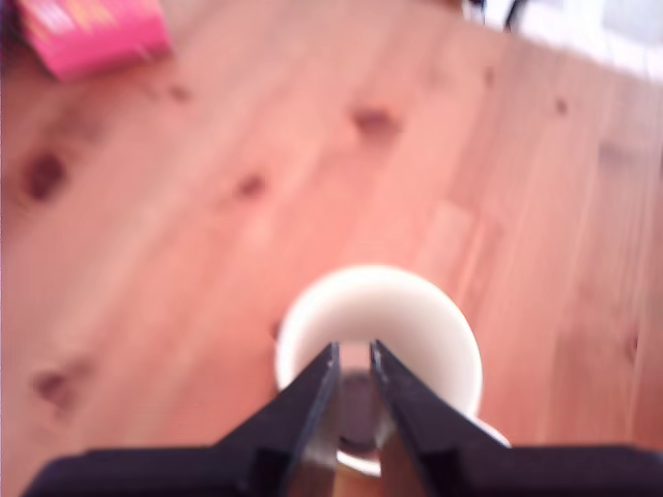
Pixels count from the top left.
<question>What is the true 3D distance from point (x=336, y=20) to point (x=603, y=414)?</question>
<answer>Close to 14 inches.</answer>
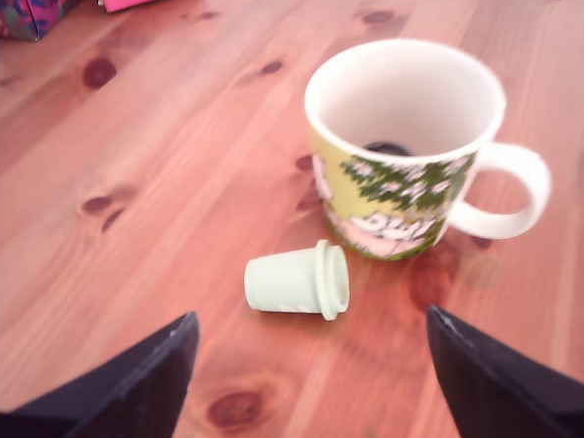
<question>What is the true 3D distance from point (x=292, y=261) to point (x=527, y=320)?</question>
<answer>Close to 4 inches.</answer>
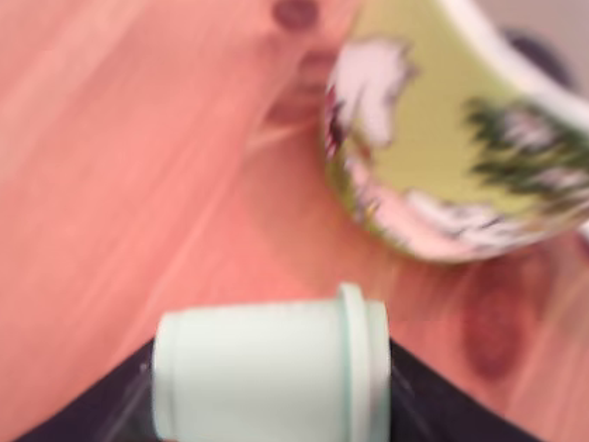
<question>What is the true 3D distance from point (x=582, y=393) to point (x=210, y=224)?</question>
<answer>Close to 4 inches.</answer>
